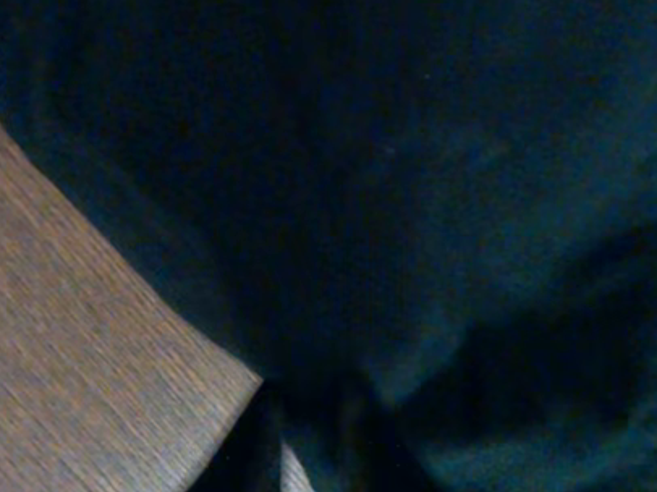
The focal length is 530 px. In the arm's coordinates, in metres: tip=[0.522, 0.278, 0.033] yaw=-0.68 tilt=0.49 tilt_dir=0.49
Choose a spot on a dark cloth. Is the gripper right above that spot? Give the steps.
Dark cloth: pixel (440, 146)
Spot straight below the gripper: (282, 346)
Error right in the picture ≈ 0.042 m
Error up in the picture ≈ 0.053 m
Picture right, in the arm's axes = (cos(yaw), sin(yaw)) = (cos(-0.68), sin(-0.68)) = (0.778, -0.629)
Picture up, in the arm's axes = (-sin(yaw), cos(yaw)) = (0.629, 0.778)
Move = error right × picture right + error up × picture up = 0.042 × (0.778, -0.629) + 0.053 × (0.629, 0.778) = (0.066, 0.015) m
New position = tip + move = (0.522, 0.278) + (0.066, 0.015) = (0.588, 0.293) m
Distance to move = √(0.066² + 0.015²) = 0.068 m
Lined up (within 0.02 m)? 0.068 ≥ 0.02, so no
